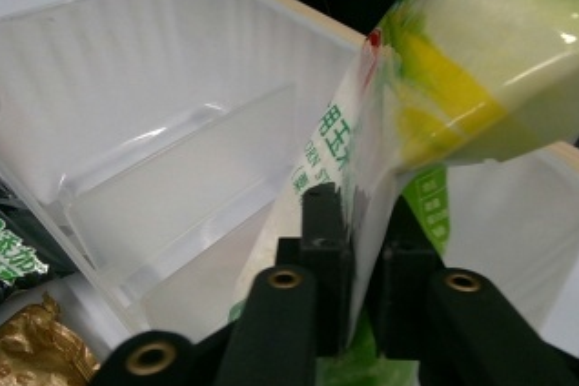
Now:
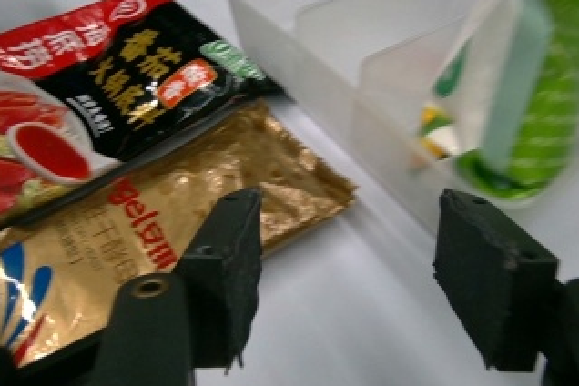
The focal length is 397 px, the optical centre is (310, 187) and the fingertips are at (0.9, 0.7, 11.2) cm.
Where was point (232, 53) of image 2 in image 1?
[0, 238]
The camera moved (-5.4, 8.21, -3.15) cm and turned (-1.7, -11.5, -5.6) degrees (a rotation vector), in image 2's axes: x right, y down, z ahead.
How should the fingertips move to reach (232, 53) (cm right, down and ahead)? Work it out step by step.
Match in image 1: (0, 238)
Lens distortion: small
Without the rotation = (0, 238) rotated by (1.7, 11.5, 5.6) degrees = (110, 198)
Disparity in y = 198 - 53 = 145 px
Pixels from centre = 198 - 187 = 11 px
Depth = (focal length * move down - pixels from centre * move ahead) / disparity = (397 * 8.21 - 11 * (-3.15)) / 145 = (3259.37 - (-34.65)) / 145 = 3294.02 / 145 = 22.7 cm
Right of the camera = (x - centre x) * depth / focal length = (232 - 310) * 22.7 / 397 = -4.5 cm
Down from the camera = (y - centre y) * depth / focal length = (53 - 187) * 22.7 / 397 = -7.7 cm
From the fingertips = (right, down, depth) - fingertips = (-4.5, -7.7, 22.7) - (0.9, 0.7, 11.2) = (-5.4, -8.4, 11.5) cm
Would closing now pinch that exact spot? no
